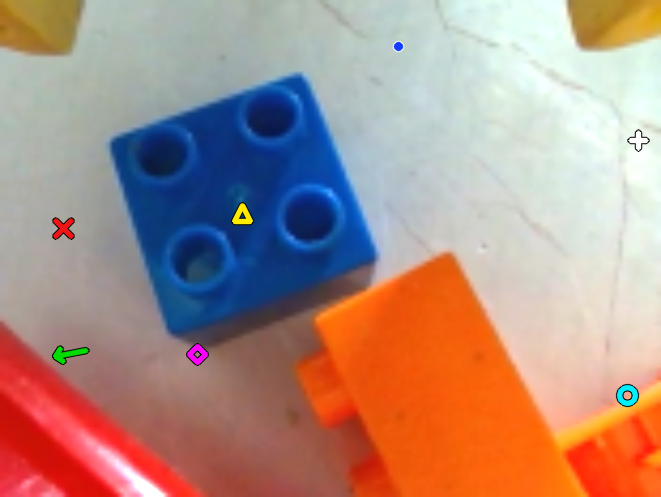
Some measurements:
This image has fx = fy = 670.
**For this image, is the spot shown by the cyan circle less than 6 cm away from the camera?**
no

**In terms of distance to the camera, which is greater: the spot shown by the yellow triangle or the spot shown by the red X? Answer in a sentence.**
Comparing the spot shown by the red X and the spot shown by the yellow triangle, the more distant object is the spot shown by the red X.

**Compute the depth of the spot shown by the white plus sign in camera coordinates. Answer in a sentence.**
From the look of it, the spot shown by the white plus sign is 11.9 cm from the camera.

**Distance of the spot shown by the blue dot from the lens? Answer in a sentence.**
The spot shown by the blue dot lies at roughly 12.4 cm from the camera.

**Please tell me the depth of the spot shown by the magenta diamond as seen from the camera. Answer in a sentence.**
From where the picture was taken, the spot shown by the magenta diamond is about 11.0 cm away.

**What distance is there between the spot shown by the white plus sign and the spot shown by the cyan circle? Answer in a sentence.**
The distance from the spot shown by the white plus sign to the spot shown by the cyan circle is 4.5 cm.

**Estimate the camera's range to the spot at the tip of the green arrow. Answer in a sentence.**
The depth of the spot at the tip of the green arrow is 11.1 cm.

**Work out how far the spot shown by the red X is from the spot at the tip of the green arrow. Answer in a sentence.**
Between the spot shown by the red X and the spot at the tip of the green arrow, the distance is 2.2 cm.

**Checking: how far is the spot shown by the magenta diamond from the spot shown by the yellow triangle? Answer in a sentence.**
distance from the spot shown by the magenta diamond to the spot shown by the yellow triangle is roughly 2.9 cm

